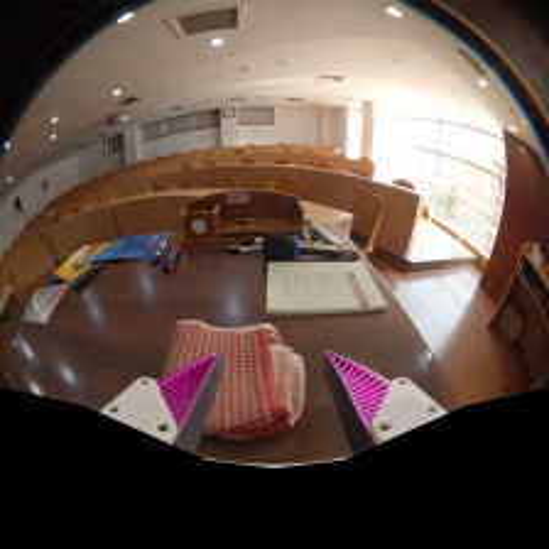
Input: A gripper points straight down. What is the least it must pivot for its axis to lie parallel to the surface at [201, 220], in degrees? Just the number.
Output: 12
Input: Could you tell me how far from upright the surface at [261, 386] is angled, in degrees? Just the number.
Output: 49
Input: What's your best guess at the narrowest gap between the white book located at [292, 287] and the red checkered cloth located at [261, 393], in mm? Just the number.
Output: 61
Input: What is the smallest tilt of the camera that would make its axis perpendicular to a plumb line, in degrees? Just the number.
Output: 35
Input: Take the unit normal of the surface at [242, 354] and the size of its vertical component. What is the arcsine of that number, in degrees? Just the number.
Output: 87
